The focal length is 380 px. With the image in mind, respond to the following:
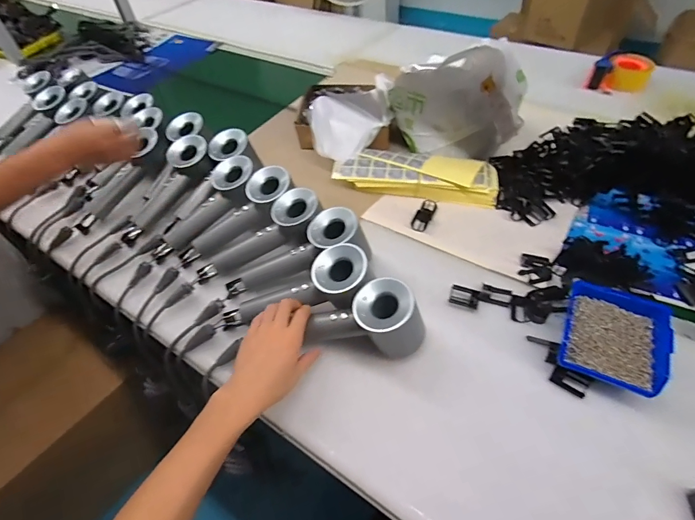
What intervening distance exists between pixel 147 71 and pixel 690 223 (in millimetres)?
1554

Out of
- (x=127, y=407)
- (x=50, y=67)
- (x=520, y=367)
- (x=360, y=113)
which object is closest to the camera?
(x=520, y=367)

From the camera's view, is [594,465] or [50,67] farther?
[50,67]

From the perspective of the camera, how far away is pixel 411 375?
0.531 metres

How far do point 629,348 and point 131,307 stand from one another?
74.4 cm

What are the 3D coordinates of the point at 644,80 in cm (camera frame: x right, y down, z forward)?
(76.6, -46.3, 98.7)

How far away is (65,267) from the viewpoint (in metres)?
0.726

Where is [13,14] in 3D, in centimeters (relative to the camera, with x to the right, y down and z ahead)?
(-134.0, -98.5, 153.6)

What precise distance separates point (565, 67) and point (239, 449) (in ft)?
4.330

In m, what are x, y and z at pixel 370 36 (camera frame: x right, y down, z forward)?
(0.089, -0.854, 1.460)

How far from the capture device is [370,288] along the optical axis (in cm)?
49.6

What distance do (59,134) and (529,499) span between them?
84.7 cm

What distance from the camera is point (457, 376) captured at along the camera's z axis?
0.531m

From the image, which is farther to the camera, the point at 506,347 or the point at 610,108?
the point at 610,108

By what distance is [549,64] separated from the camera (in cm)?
118.4

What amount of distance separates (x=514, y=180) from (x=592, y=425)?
18.59 inches

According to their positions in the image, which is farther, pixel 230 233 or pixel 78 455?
pixel 78 455

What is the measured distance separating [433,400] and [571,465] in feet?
0.562

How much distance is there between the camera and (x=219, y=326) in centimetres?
58.7

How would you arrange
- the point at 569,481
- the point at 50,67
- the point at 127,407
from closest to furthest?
the point at 569,481 < the point at 127,407 < the point at 50,67

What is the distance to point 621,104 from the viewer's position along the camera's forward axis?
0.990 meters

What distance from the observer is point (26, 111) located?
978 mm

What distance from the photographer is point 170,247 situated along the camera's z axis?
70.3 cm
